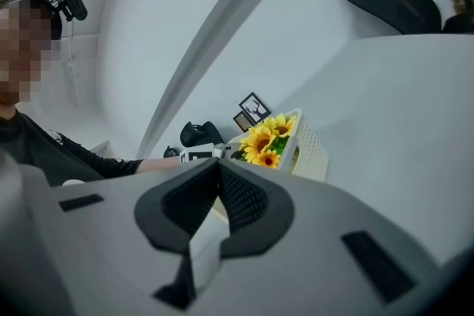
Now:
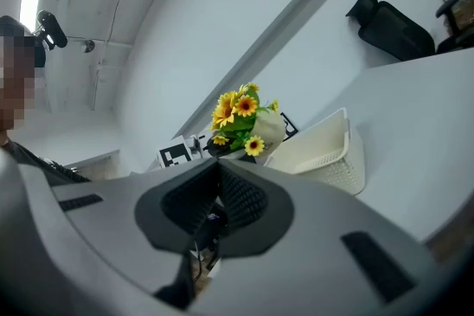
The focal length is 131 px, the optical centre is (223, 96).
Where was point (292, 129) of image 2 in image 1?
[264, 110]
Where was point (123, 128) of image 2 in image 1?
[108, 118]
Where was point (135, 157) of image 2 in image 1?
[124, 144]
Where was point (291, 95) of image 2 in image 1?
[262, 72]
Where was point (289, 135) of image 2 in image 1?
[261, 117]
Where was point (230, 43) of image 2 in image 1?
[184, 17]
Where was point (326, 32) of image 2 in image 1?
out of view
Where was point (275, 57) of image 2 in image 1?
[240, 27]
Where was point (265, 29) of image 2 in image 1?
out of view
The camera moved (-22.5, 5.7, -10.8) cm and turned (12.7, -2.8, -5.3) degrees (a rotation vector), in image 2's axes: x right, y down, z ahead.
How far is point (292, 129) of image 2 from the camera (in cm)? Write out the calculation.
In image 1: (264, 110)
Lens distortion: too large to triangulate
Depth ≈ 94.0 cm
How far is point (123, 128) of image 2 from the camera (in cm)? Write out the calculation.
In image 1: (108, 118)
Lens distortion: too large to triangulate
Depth ≈ 203.8 cm
